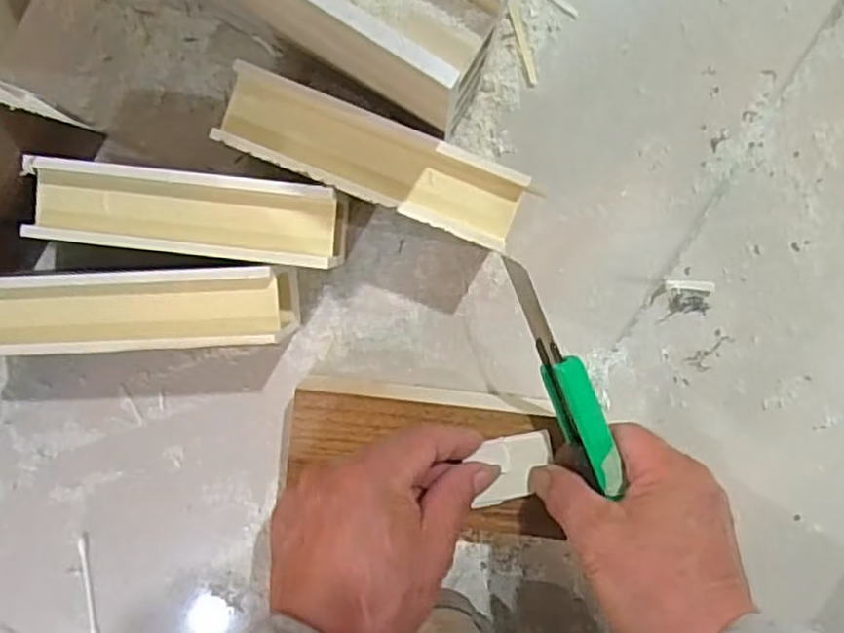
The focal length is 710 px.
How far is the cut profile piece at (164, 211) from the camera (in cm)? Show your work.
Opposite edges: (36, 196), (345, 230)
Actual size ≈ 16.8 cm
Size in pixels = √((345 − 36)² + (230 − 196)²) = 311 px
Distance = focal length × actual size / size in pixels = 710 × 16.8 / 311 = 38.4 cm
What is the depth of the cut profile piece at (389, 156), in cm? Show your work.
Opposite edges: (229, 99), (517, 214)
Actual size ≈ 15.7 cm
Size in pixels = √((517 − 229)² + (214 − 99)²) = 310 px
Distance = focal length × actual size / size in pixels = 710 × 15.7 / 310 = 36.0 cm
